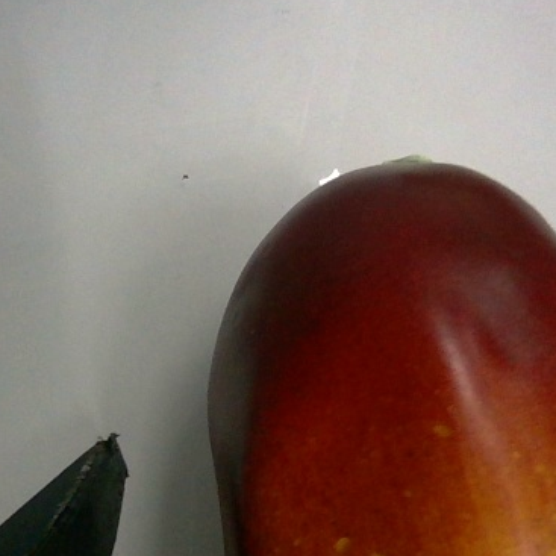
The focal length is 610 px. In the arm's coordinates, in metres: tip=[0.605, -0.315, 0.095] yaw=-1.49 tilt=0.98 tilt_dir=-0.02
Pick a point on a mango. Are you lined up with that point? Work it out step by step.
Mango: pixel (453, 447)
Going straight down, the gripper lands at: (368, 446)
Offset right in the image: about 0.001 m
Offset up in the image: about -0.008 m
Image right, in the arm's axes = (cos(yaw), sin(yaw)) = (cos(-1.49), sin(-1.49)) = (0.081, -0.997)
Image up, in the arm's axes = (-sin(yaw), cos(yaw)) = (0.997, 0.081)
Move = offset right * image right + offset up * image up = 0.001 * (0.081, -0.997) + (-0.008) * (0.997, 0.081) = (-0.008, -0.002) m
New position = tip + move = (0.605, -0.315) + (-0.008, -0.002) = (0.597, -0.317) m
Length of the move = sqrt((-0.008)^2 + (-0.002)^2) = 0.008 m
Lined up (within 0.02 m)? 0.008 < 0.02, so yes
